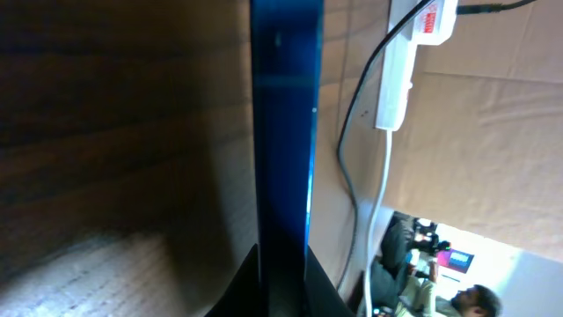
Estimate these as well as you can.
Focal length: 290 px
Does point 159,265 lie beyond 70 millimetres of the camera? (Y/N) Y
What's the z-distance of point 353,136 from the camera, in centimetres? It's about 28.1 centimetres away.
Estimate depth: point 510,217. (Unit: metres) Roughly 0.705 metres from the viewpoint.
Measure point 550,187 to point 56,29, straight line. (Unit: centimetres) approx 87.2 centimetres
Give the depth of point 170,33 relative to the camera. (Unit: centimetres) Close to 8.3 centimetres.
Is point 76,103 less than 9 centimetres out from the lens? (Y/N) Y
